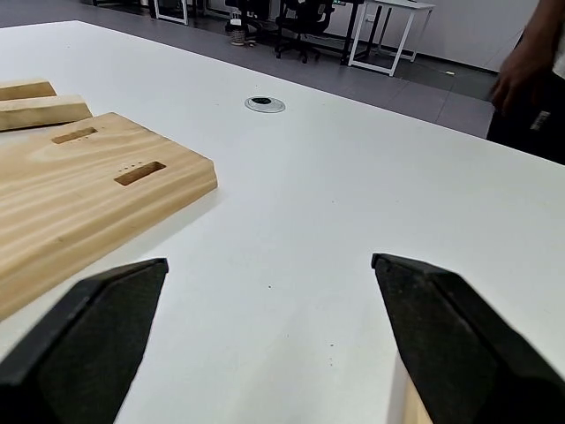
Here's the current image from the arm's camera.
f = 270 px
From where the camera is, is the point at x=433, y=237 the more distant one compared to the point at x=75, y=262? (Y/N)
Y

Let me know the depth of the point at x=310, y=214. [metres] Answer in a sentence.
The estimated depth of the point at x=310, y=214 from the camera is 0.221 m.

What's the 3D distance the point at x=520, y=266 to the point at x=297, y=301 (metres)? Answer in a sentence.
The direct distance between the point at x=520, y=266 and the point at x=297, y=301 works out to 0.175 m.

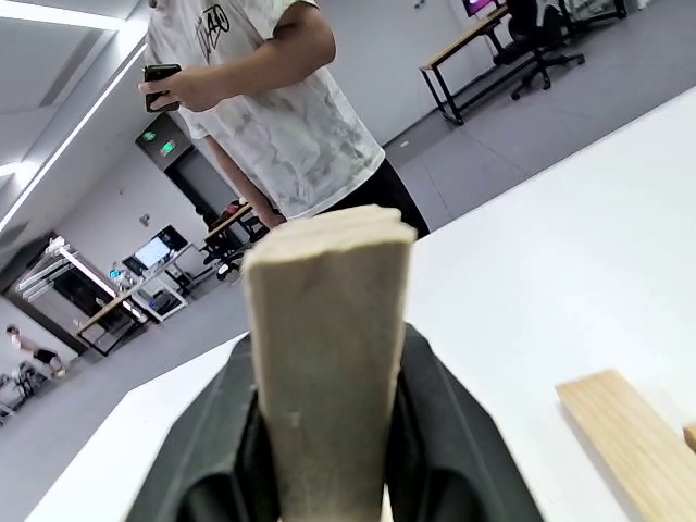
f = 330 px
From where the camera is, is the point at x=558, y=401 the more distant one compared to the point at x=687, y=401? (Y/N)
Y

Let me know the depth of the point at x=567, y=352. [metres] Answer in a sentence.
The estimated depth of the point at x=567, y=352 from the camera is 0.249 m.

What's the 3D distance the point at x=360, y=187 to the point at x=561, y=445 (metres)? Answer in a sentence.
The direct distance between the point at x=360, y=187 and the point at x=561, y=445 works out to 0.740 m.

